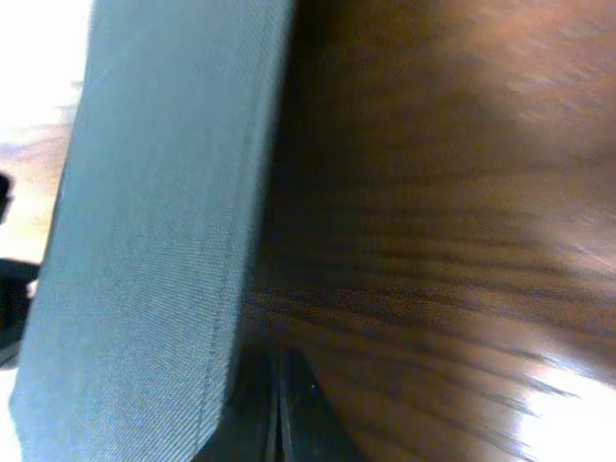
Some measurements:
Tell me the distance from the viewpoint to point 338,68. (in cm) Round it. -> 12 cm
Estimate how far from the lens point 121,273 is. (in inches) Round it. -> 5 in
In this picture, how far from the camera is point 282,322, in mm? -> 155 mm
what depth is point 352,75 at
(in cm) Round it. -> 12 cm
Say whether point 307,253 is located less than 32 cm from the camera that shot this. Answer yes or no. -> yes
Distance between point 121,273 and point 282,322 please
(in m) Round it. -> 0.06 m
